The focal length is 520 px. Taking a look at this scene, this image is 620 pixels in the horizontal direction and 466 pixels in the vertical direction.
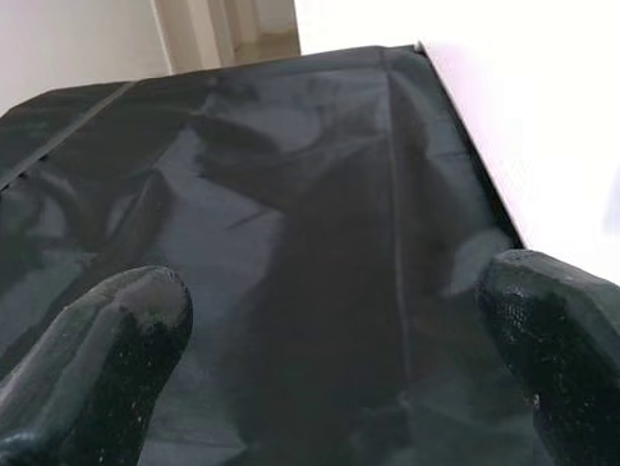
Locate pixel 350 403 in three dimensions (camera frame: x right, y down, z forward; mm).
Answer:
(15, 61, 187)

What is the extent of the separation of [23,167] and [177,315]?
0.991ft

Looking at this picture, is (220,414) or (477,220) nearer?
(220,414)

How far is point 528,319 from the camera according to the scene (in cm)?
8.5

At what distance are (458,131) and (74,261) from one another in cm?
24.4

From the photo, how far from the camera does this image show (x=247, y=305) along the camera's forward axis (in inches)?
8.81

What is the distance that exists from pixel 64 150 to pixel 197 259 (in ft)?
0.610

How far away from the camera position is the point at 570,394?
0.251 ft

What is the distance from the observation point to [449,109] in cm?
36.7

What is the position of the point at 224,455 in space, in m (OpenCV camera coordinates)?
(-0.029, 0.074, 0.174)

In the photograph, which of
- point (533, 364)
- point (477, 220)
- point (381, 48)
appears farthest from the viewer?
point (381, 48)

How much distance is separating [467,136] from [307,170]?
0.106 meters

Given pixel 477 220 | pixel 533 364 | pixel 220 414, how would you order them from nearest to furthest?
pixel 533 364 < pixel 220 414 < pixel 477 220

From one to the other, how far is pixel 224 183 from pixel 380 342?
0.146 m

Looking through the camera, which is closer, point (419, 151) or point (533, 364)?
point (533, 364)

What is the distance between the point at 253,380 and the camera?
7.70 inches

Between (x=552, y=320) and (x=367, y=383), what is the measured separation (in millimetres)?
124

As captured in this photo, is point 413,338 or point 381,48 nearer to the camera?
point 413,338

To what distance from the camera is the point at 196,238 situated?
0.864ft

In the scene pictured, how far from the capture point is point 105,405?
0.213ft

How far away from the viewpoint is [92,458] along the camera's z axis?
0.063 m

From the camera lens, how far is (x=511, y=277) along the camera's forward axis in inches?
3.54

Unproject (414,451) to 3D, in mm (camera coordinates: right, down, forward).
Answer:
(35, 73, 175)
